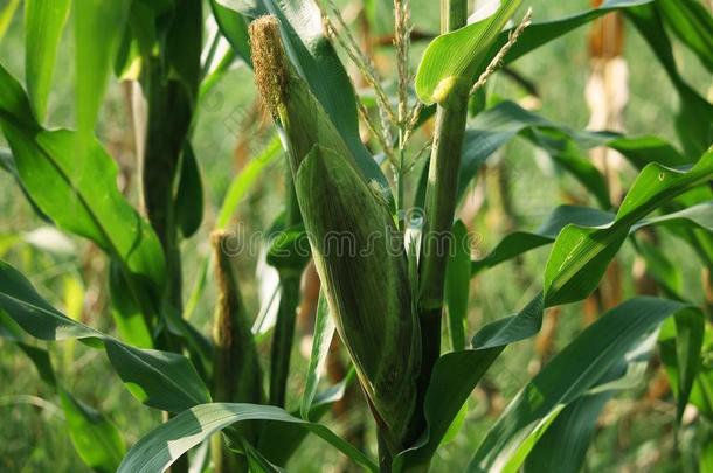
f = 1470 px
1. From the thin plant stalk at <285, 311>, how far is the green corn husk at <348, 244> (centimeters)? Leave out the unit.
26.3
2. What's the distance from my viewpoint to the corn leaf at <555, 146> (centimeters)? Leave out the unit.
132.1
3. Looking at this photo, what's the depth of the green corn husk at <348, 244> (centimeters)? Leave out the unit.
94.2
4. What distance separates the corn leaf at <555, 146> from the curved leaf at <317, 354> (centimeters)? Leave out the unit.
40.6
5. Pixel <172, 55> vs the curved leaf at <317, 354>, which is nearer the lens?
curved leaf at <317, 354>
